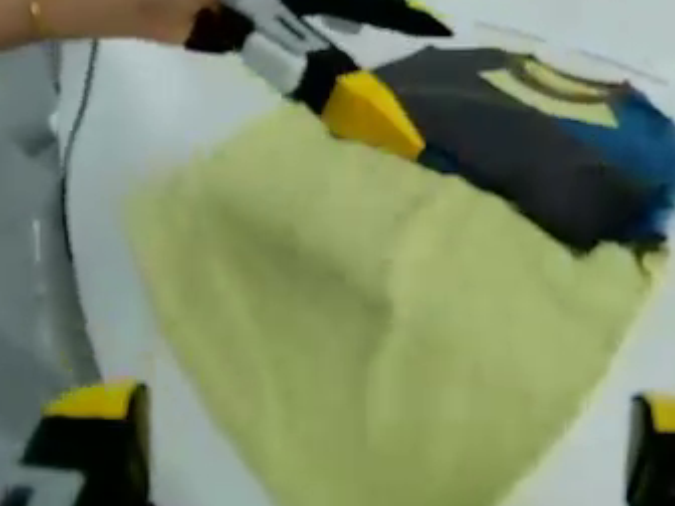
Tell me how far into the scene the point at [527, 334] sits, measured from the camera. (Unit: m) The estimated depth of the point at [527, 334] from the camera is 0.205 m.
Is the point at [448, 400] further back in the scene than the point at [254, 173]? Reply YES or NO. NO.
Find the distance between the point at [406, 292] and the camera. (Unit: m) The point at [406, 292] lies at roughly 0.242 m from the camera.
